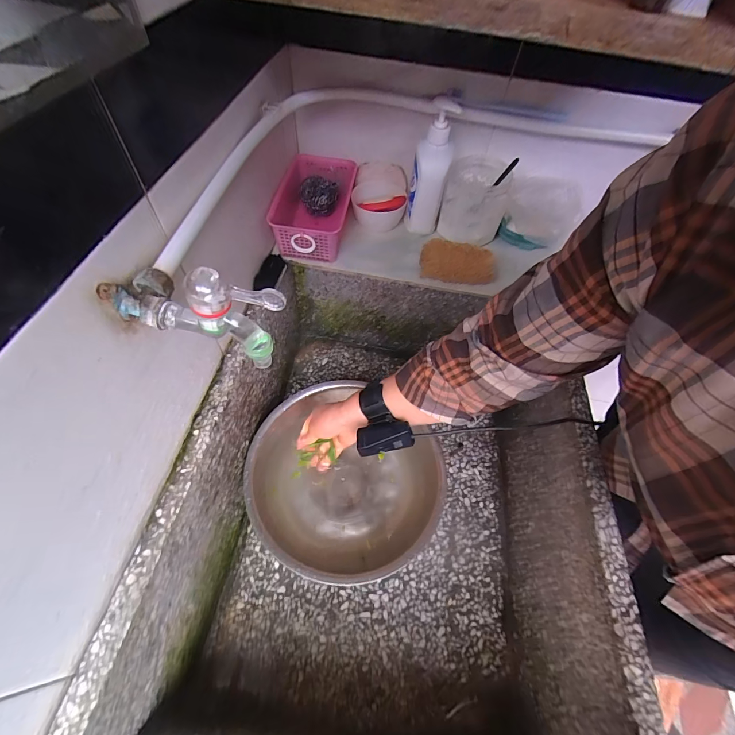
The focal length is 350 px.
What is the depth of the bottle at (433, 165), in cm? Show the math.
Endpoints: (444, 97), (417, 233)
Real span ≈ 22.3 cm
Span in the image = √((444 − 417)² + (233 − 97)²) = 139 px
Depth = focal length × real span / span in the image = 350 × 22.3 / 139 = 56.2 cm
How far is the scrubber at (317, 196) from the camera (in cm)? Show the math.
Endpoints: (319, 175), (319, 217)
Real span ≈ 7.0 cm
Span in the image = 217 − 175 = 42 px
Depth = focal length × real span / span in the image = 350 × 7.0 / 42 = 58.3 cm
